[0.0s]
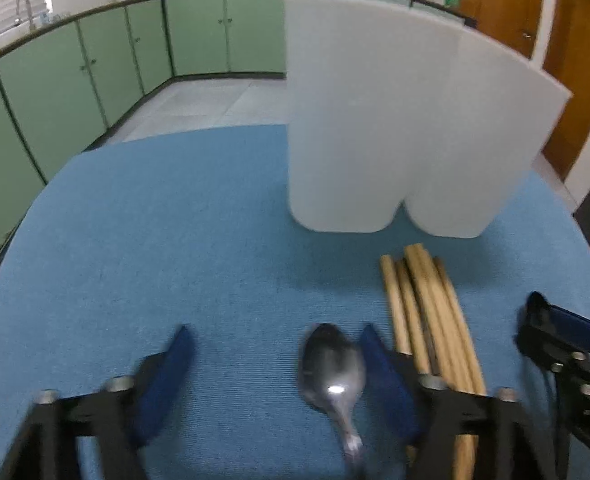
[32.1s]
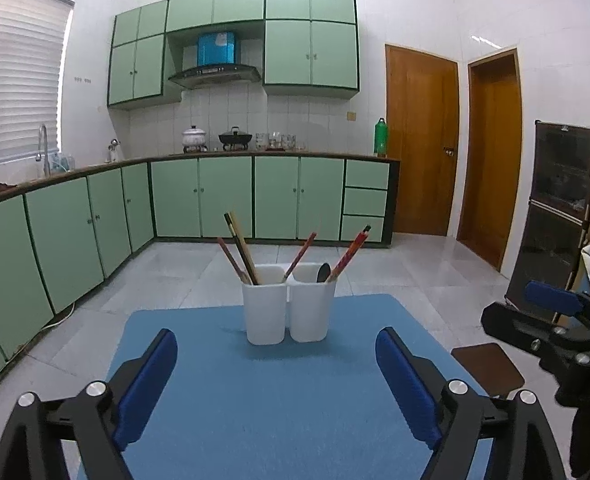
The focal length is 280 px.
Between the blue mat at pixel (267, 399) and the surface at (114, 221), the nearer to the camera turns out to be the blue mat at pixel (267, 399).
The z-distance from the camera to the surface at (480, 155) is 93.5 inches.
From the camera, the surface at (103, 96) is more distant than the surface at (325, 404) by 61.5 inches.
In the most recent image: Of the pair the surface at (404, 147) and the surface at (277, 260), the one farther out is the surface at (404, 147).
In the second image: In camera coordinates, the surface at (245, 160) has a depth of 83.7 inches.
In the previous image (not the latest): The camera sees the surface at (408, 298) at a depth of 5.5 inches.
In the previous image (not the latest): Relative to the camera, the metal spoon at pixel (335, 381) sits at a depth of 4.1 inches.
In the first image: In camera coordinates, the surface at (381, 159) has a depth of 4.6 inches.
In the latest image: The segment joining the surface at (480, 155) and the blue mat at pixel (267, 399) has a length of 121.8 inches.
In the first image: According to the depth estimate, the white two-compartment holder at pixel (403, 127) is 4.0 inches from the camera.
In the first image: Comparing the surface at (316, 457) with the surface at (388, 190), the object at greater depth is the surface at (388, 190).
